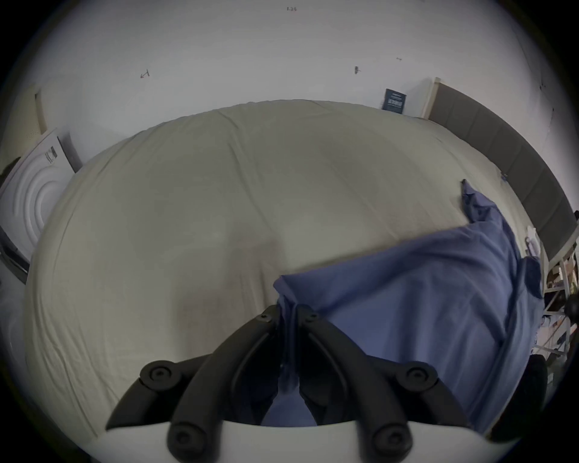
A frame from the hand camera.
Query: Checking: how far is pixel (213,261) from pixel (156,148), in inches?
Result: 15.4
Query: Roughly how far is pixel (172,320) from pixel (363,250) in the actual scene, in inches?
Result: 7.7
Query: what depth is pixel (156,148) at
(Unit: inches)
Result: 12.3
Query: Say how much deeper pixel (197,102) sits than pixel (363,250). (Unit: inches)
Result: 15.2
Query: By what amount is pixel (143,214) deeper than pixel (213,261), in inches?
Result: 1.3
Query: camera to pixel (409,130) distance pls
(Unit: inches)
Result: 17.6
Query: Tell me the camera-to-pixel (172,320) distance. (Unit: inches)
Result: 4.6
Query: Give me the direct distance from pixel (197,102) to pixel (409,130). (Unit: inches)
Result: 34.5
